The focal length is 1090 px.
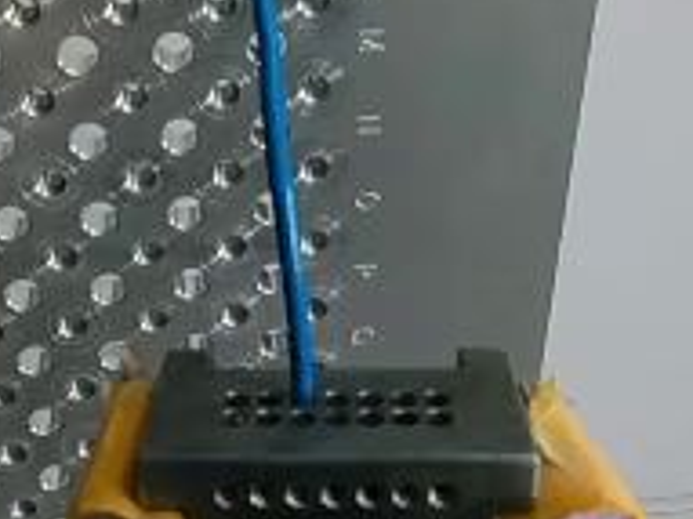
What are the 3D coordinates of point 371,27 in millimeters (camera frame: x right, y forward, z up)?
(5, 235, 50)

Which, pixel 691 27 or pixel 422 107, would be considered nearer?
pixel 422 107

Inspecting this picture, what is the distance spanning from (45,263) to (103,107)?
43mm

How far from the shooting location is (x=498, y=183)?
0.855 feet

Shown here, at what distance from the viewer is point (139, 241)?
256 millimetres

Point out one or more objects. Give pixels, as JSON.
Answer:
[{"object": "blue cable", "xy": [270, 128]}]

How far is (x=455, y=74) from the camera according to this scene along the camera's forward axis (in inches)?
9.60

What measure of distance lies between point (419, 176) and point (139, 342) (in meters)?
0.081

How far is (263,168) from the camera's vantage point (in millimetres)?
250

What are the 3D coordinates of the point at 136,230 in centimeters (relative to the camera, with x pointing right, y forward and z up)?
(-4.9, 25.4, 0.7)

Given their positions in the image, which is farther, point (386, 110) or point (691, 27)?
point (691, 27)

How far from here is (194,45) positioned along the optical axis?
0.759 ft

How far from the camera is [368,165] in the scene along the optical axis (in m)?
0.253

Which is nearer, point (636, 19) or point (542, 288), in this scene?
point (542, 288)

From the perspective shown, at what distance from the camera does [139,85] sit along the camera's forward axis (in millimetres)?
235

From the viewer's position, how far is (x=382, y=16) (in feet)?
0.767

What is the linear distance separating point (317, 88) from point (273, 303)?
0.189 feet

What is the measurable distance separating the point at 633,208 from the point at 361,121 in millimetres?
812
